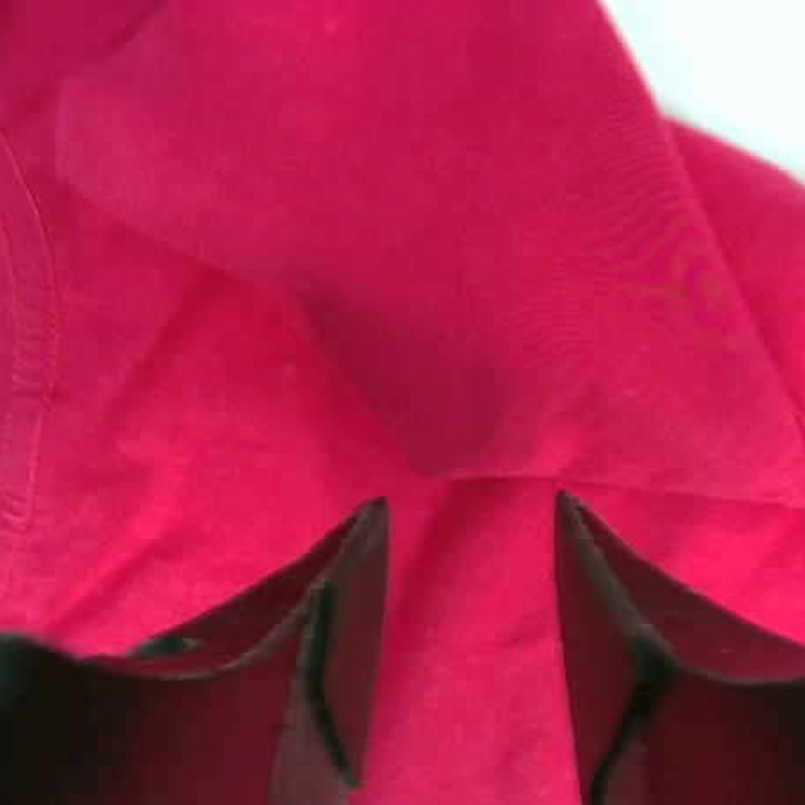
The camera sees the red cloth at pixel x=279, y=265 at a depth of 15.6 cm.
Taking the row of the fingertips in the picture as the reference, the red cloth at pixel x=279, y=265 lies above it.
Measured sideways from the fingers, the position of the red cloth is 4.3 cm left.
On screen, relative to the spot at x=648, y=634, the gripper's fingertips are higher.
